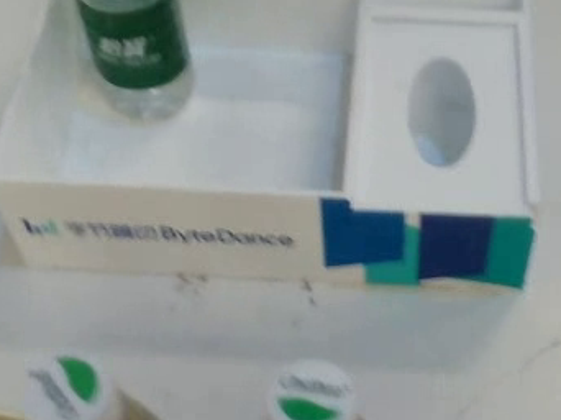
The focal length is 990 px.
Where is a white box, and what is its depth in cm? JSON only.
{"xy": [350, 143], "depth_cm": 55.7}
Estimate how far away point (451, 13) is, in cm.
62.0
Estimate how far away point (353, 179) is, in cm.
54.5
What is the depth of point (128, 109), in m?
0.65
